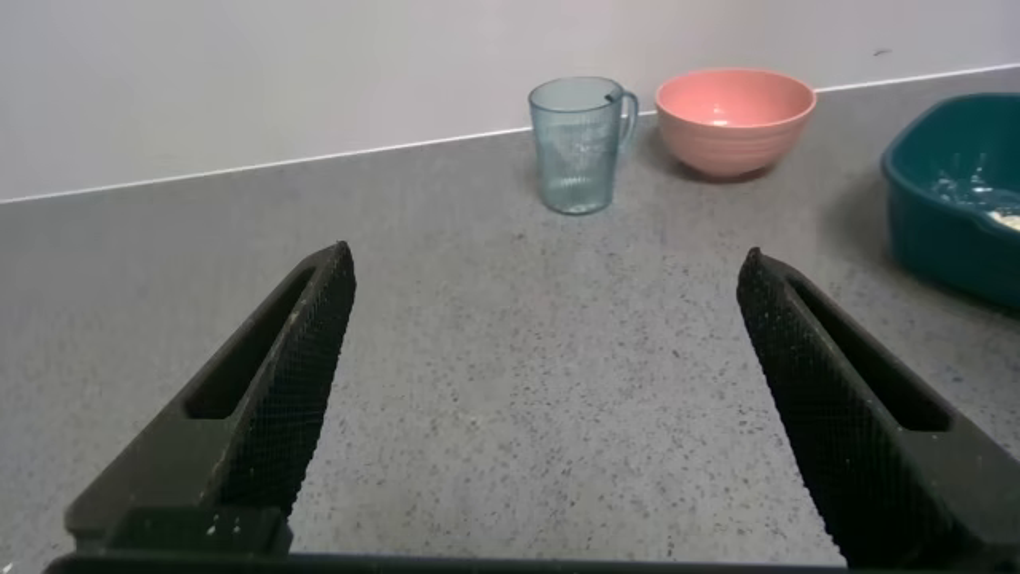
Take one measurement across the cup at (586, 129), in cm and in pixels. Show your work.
True size: about 13.0 cm
Edge pixels: (580, 77), (597, 210)
Apparent size = sqrt((597 - 580)^2 + (210 - 77)^2) = 134 px
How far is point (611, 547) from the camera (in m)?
0.265
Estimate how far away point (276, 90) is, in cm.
62.8
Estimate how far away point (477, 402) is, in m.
0.347
